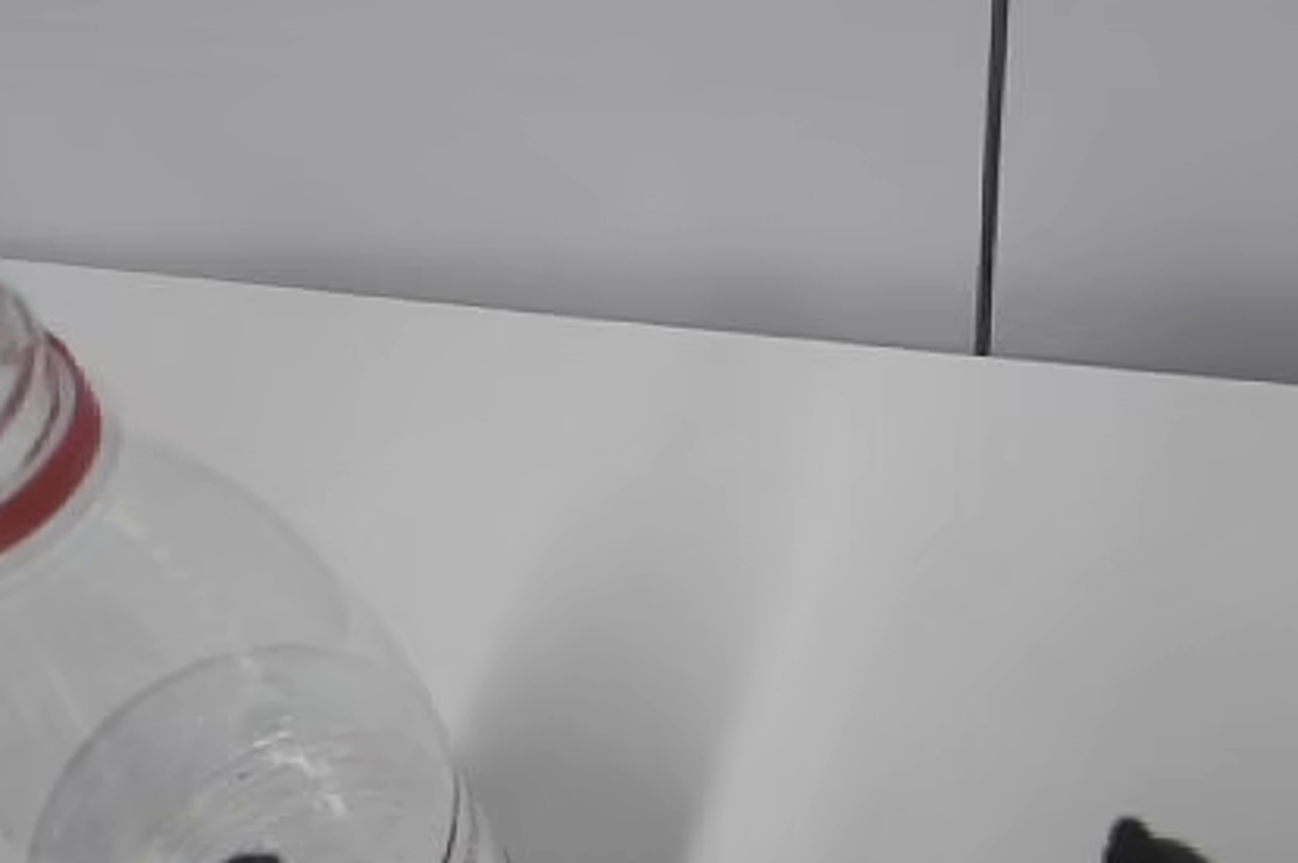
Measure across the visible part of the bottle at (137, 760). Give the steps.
Actual span ≈ 5.3 cm
Opposite edges: (3, 850), (365, 610)
Span in pixels = √((365 - 3)² + (850 - 610)²) = 434 px
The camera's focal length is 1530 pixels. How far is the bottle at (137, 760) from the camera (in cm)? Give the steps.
Distance from the camera = focal length × actual span / span in pixels = 1530 × 5.3 / 434 = 18.7 cm
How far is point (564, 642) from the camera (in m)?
0.393
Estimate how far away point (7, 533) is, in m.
0.156
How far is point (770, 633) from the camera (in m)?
0.387
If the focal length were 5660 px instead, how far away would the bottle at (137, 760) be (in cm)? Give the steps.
Distance from the camera = focal length × actual span / span in pixels = 5660 × 5.3 / 434 = 69.1 cm
